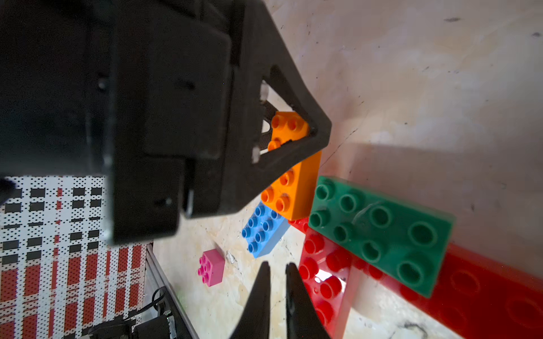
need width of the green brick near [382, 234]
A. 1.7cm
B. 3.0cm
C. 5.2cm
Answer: B
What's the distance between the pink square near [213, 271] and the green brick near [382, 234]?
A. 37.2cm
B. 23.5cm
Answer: B
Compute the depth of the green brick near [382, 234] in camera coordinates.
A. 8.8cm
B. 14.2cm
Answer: A
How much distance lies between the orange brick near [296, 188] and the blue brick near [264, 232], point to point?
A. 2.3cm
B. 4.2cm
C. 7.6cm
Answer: C
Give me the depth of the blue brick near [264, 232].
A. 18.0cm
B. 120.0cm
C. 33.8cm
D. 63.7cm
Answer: A
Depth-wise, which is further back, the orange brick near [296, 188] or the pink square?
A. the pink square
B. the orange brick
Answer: A
